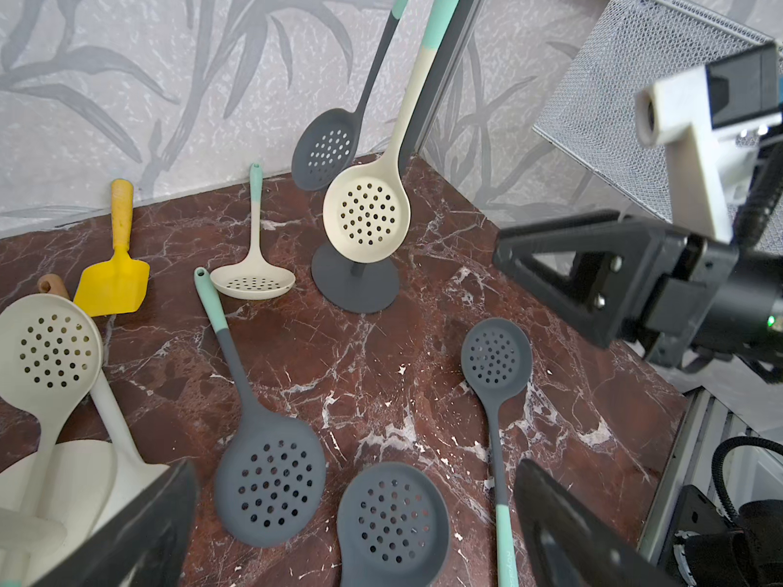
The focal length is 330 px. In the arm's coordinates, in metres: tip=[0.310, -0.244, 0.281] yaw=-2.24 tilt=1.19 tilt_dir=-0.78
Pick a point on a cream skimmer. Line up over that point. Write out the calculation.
Cream skimmer: at (43, 348)
Spot straight below the gripper: (278, 557)
Offset right in the image ≈ -0.246 m
Offset up in the image ≈ 0.145 m
Image right, in the arm's axes = (cos(yaw), sin(yaw)) = (cos(-2.24), sin(-2.24)) = (-0.620, -0.784)
Image up, in the arm's axes = (-sin(yaw), cos(yaw)) = (0.784, -0.620)
Move = offset right × image right + offset up × image up = -0.246 × (-0.620, -0.784) + 0.145 × (0.784, -0.620) = (0.266, 0.103) m
Goal = tip + move = (0.310, -0.244) + (0.266, 0.103) = (0.576, -0.141) m
Length of the move = √(0.266² + 0.103²) = 0.285 m
Lined up before the move (within 0.02 m)? 0.285 ≥ 0.02, so no
